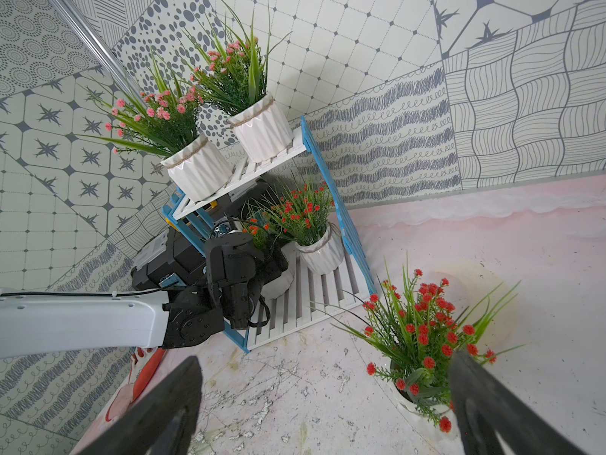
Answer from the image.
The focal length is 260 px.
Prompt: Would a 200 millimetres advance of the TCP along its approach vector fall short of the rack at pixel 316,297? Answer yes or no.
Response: yes

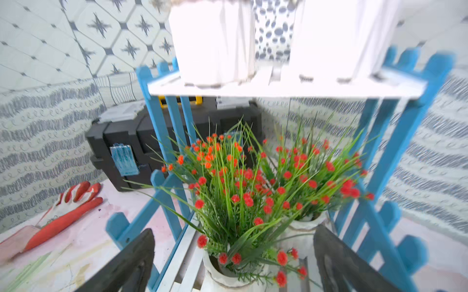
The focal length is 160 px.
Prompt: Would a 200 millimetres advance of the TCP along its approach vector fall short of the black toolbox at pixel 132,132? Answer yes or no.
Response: yes

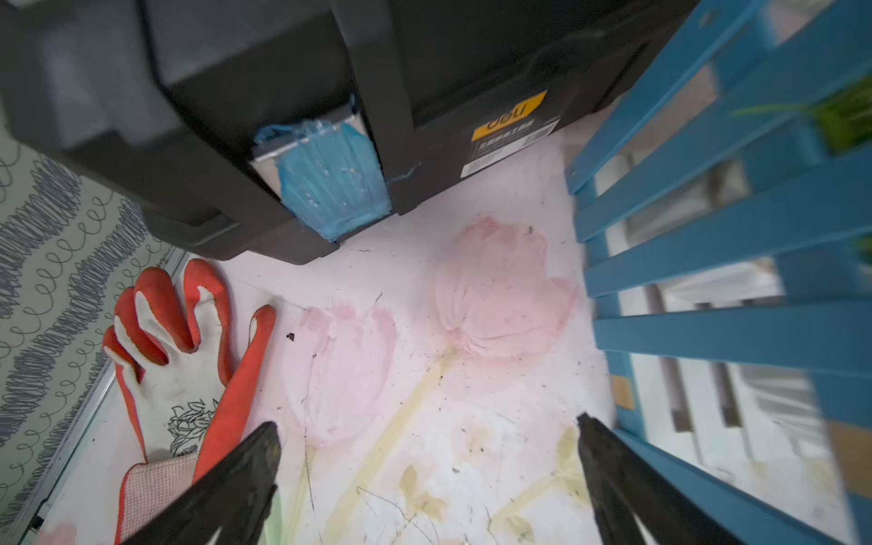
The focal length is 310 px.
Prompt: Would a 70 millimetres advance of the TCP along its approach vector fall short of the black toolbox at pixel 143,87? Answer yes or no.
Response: no

